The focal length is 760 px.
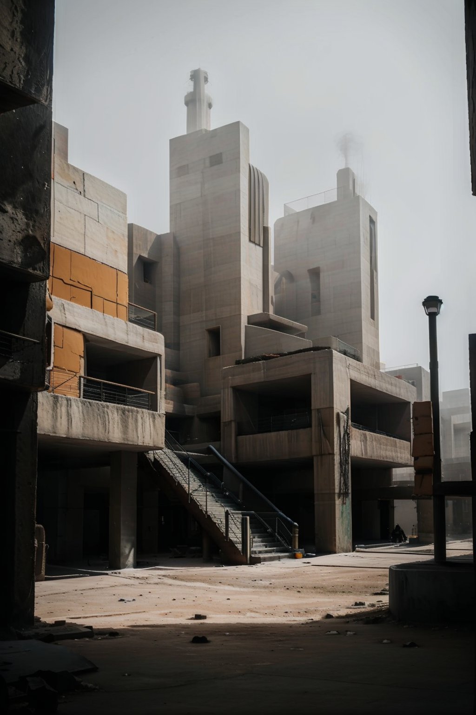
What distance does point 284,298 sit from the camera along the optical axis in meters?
63.5

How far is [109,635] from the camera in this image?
1138 centimetres

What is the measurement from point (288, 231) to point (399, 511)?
1127 inches

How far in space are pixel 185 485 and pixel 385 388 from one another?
1680cm

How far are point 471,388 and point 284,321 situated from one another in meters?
42.0

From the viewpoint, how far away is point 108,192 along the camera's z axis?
29469 mm

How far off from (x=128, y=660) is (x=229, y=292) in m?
42.2

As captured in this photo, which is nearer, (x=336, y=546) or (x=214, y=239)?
(x=336, y=546)

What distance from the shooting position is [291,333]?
180ft

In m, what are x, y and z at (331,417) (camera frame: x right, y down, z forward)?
(4.40, 2.84, 36.06)

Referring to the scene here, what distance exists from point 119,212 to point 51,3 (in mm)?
16362

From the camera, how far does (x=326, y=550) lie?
3541 centimetres

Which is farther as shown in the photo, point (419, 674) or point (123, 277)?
point (123, 277)

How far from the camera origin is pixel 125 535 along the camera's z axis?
2739 cm

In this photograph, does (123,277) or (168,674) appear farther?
(123,277)

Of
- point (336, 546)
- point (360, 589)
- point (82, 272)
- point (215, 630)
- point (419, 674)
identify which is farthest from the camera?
point (336, 546)

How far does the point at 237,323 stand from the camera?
49.6 meters

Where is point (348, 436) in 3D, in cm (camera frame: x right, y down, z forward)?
(540, 384, 3719)

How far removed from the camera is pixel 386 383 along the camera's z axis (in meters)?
43.9

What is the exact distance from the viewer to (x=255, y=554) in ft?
94.4

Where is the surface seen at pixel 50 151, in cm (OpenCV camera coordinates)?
(-337, -369, 1373)

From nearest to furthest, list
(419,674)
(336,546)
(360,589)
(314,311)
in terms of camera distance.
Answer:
(419,674) < (360,589) < (336,546) < (314,311)

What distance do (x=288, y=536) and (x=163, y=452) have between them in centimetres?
638
